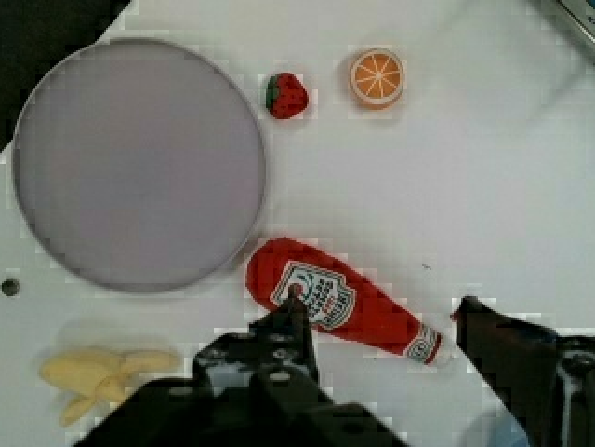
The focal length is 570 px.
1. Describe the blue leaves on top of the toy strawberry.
The leaves on top of the strawberry are green, not blue.
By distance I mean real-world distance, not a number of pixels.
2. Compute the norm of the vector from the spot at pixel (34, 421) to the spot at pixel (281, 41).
roughly 44.3 cm
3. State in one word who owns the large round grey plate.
Unknown
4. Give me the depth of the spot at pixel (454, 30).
roughly 59.2 cm
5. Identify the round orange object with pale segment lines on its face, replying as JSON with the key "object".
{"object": "toy orange half"}
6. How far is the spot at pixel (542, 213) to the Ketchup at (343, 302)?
roughly 23.1 cm
